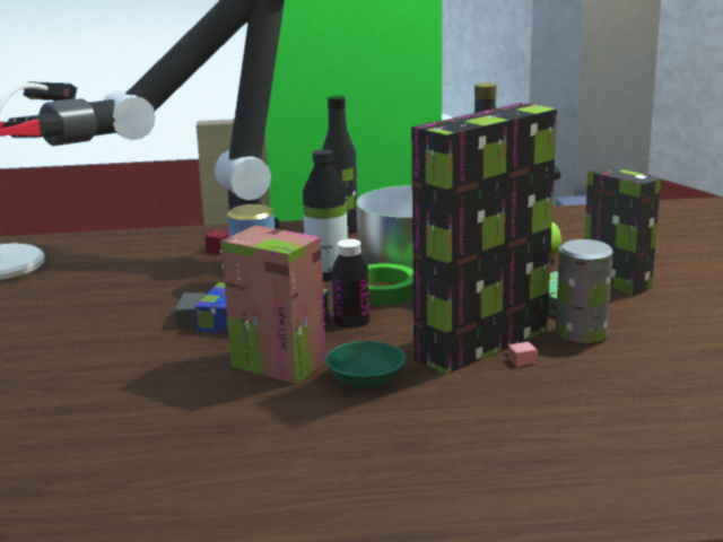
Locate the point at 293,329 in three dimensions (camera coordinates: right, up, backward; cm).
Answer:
(-8.0, -6.8, -116.9)

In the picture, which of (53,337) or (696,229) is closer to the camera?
(53,337)

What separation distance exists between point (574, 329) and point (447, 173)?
0.959 feet

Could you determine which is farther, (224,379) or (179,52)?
(179,52)

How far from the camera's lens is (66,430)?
1106 mm

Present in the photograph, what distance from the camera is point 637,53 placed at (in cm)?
281.3

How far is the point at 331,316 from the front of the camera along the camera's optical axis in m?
1.381

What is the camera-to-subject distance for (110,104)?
4.717 ft

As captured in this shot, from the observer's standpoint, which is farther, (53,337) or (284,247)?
(53,337)

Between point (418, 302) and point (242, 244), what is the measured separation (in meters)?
0.224

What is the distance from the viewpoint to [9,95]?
158.0 cm

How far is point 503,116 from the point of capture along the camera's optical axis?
3.857ft

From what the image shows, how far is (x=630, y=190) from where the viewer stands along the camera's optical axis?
54.19 inches

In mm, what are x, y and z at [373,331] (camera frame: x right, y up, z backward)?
(16, -80, -1331)

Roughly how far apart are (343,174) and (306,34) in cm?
97.5

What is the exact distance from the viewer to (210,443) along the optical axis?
1072mm

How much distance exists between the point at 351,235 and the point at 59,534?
0.875 m
